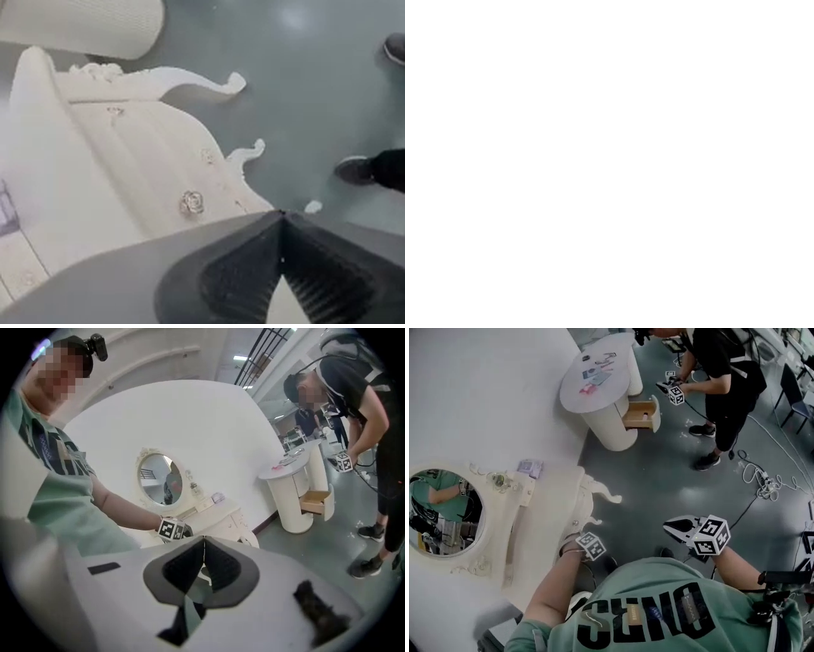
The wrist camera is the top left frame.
How distant is pixel x=227, y=140 from the drawer seen at x=155, y=161 (centimetres)?
=> 73.2 cm
So how far is pixel x=358, y=166 from pixel x=311, y=25 (centimetres)?
=> 59.4 cm
Pixel x=103, y=61 and the drawer seen at x=155, y=161: which one is nearer to the camera?
=> the drawer seen at x=155, y=161
Pixel x=87, y=74 is how far from the camera (centimetres)?
=> 33.7 cm
Pixel x=87, y=74 is how far from pixel x=103, y=61 (centimetres)?
=> 106.9 cm
Pick the farther one: pixel x=275, y=206 or pixel x=358, y=166.
=> pixel x=275, y=206
What is the depth value of pixel x=159, y=3 (centimetres)?
=> 98.4 cm
Looking at this photo, what's the depth of pixel x=227, y=140 (centimetres)?
=> 100.5 cm
